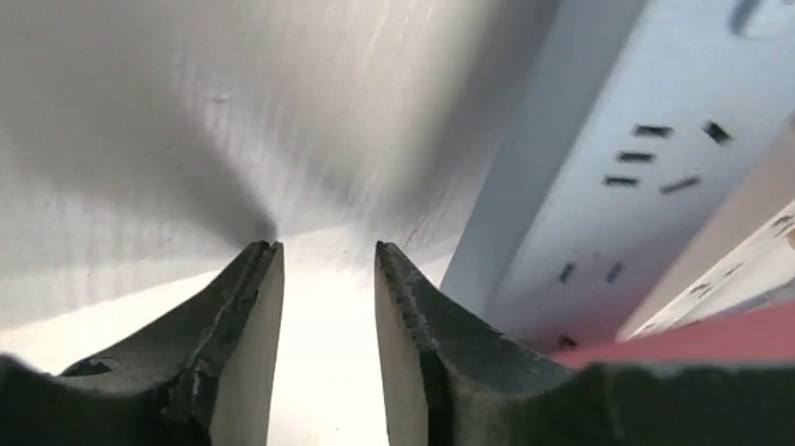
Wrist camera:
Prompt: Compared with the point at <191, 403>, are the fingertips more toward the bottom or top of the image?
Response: The fingertips are nearer the top of the image than the point at <191, 403>.

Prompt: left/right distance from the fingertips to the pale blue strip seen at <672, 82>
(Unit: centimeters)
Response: Approximately 6.1cm right.

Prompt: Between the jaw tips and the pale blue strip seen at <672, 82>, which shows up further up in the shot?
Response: In the shot, the pale blue strip seen at <672, 82> appears further up.

